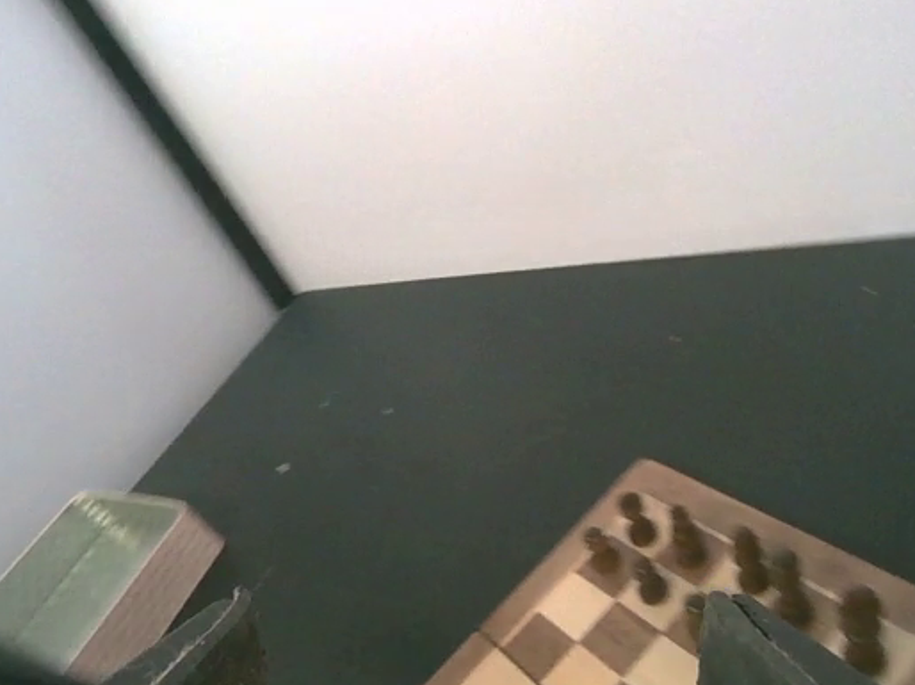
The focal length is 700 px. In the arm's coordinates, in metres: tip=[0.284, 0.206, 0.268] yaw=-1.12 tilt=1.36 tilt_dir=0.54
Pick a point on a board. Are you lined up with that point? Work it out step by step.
Board: pixel (581, 668)
Spot straight below the gripper: below the picture
Offset right in the picture ≈ -0.046 m
Offset up in the picture ≈ 0.127 m
Picture right, in the arm's axes = (cos(yaw), sin(yaw)) = (cos(-1.12), sin(-1.12)) = (0.436, -0.900)
Picture up, in the arm's axes = (-sin(yaw), cos(yaw)) = (0.900, 0.436)
Move = offset right × picture right + offset up × picture up = -0.046 × (0.436, -0.900) + 0.127 × (0.900, 0.436) = (0.094, 0.097) m
New position = tip + move = (0.284, 0.206) + (0.094, 0.097) = (0.378, 0.303) m
Length of the move = √(0.094² + 0.097²) = 0.135 m
Lined up (within 0.02 m)? 0.135 ≥ 0.02, so no
